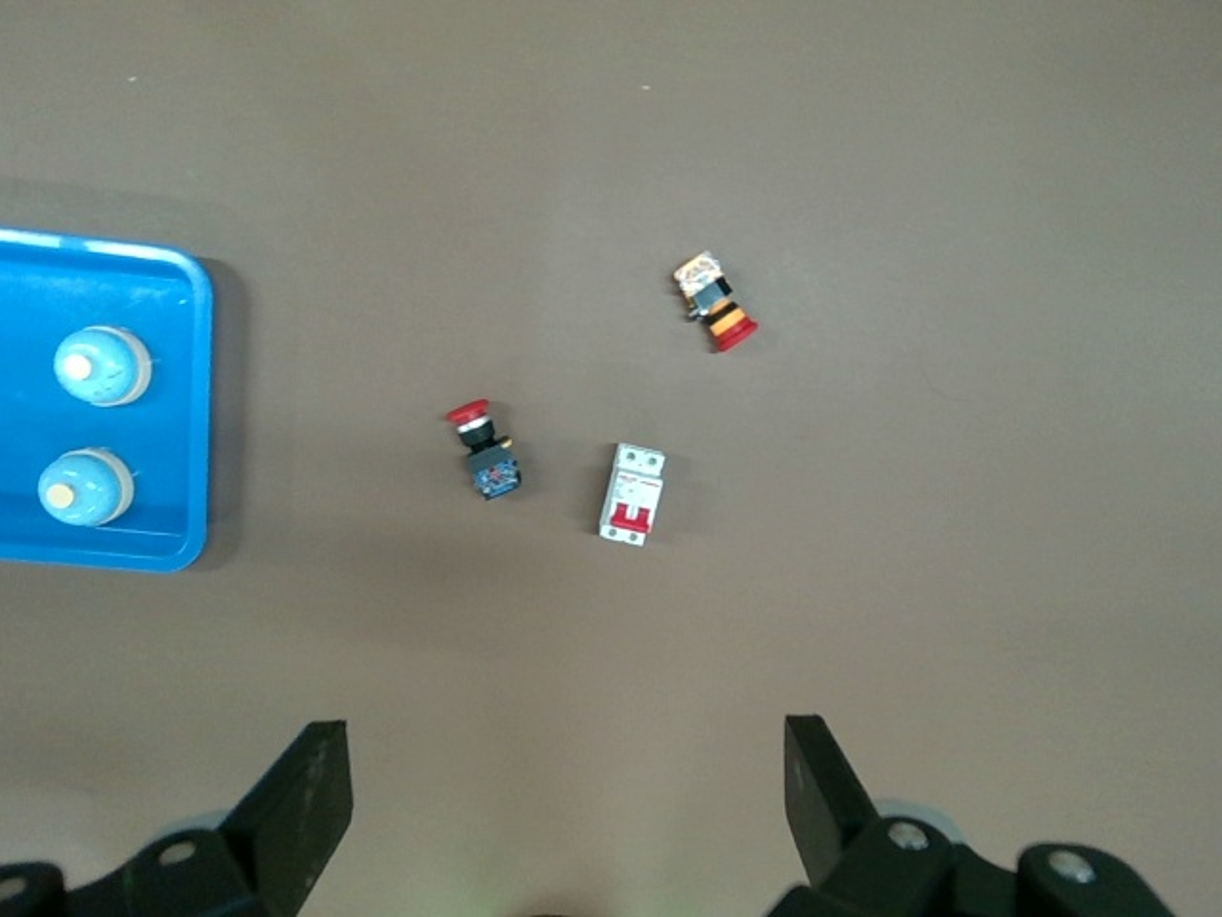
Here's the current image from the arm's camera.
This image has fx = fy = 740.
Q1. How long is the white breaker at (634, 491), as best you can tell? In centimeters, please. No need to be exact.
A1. 7 centimeters

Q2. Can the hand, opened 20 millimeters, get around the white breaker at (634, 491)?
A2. nope

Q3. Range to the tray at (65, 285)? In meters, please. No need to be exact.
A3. 0.59 meters

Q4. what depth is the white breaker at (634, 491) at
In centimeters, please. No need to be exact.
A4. 57 centimeters

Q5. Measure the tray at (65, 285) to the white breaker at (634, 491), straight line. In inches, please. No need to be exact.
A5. 19 inches

